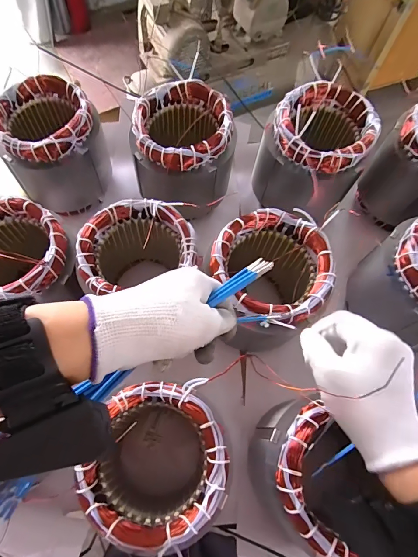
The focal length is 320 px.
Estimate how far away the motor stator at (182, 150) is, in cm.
50.9
